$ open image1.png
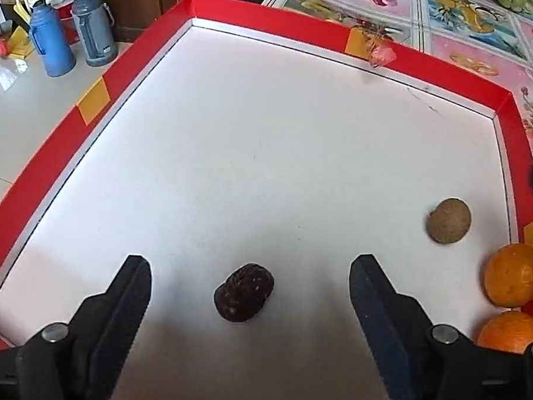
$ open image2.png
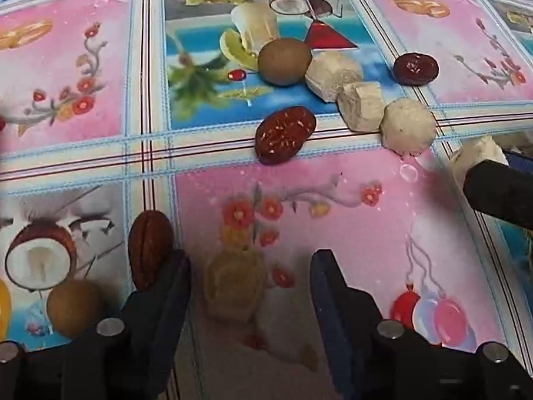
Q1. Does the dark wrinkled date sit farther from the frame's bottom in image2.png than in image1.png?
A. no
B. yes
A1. B. yes

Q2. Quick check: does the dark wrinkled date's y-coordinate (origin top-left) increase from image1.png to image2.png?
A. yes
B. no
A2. B. no

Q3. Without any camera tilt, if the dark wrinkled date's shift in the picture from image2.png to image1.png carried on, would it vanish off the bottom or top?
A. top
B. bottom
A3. B. bottom

